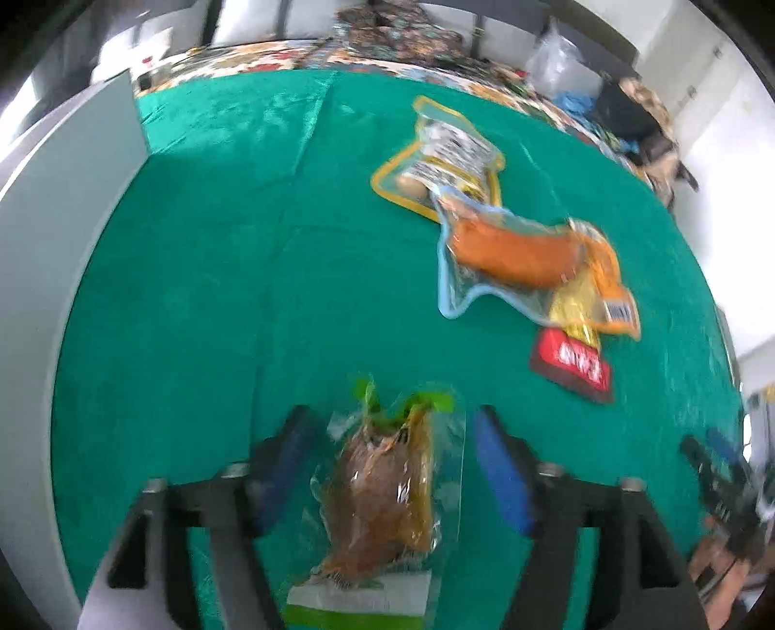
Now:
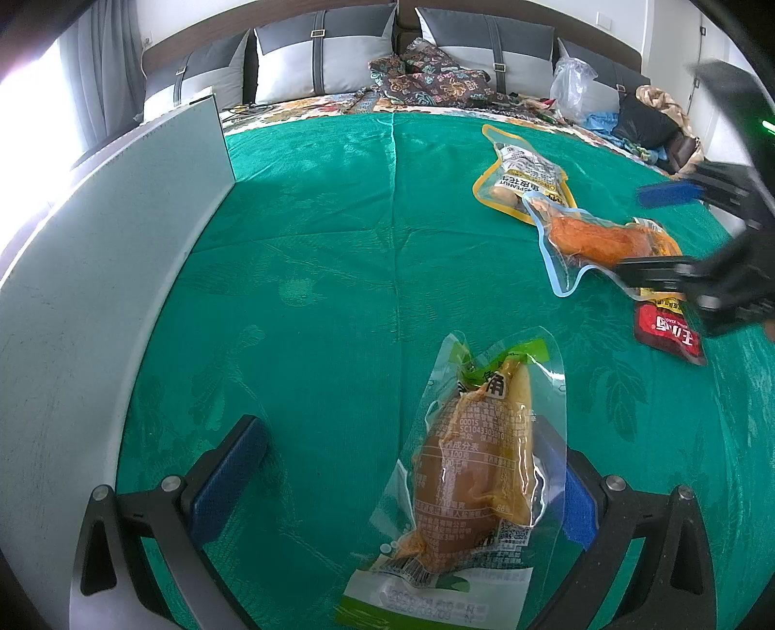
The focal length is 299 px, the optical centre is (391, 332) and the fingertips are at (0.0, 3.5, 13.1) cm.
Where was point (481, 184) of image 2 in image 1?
[388, 172]
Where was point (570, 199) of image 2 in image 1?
[495, 194]
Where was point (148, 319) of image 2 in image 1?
[59, 327]
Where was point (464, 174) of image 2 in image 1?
[381, 154]
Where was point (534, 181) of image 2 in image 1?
[454, 171]
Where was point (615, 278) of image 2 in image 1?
[515, 302]
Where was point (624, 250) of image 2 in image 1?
[540, 265]
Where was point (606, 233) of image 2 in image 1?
[521, 244]
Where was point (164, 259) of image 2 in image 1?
[72, 258]
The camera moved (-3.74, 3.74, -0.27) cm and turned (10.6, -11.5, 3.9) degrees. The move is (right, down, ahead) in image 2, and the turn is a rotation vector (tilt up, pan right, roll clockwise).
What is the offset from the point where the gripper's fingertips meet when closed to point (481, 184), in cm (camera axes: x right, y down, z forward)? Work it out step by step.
Match in image 1: (388, 172)
Lens distortion: too large to triangulate
Estimated depth ~ 19.3 cm
Right of the camera ~ 6.6 cm
Down from the camera ~ -10.9 cm
Offset = (right, down, depth) - fingertips = (6.6, -10.9, 19.3) - (0.0, 3.5, 13.1) = (6.6, -14.4, 6.2) cm
Between the fingers? no
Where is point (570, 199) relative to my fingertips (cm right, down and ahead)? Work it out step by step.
Match in image 1: (495, 194)
Lens distortion: too large to triangulate
Estimated depth ~ 19.5 cm
Right of the camera ~ 14.7 cm
Down from the camera ~ -10.9 cm
Offset = (right, down, depth) - fingertips = (14.7, -10.9, 19.5) - (0.0, 3.5, 13.1) = (14.7, -14.4, 6.4) cm
Between the fingers? no
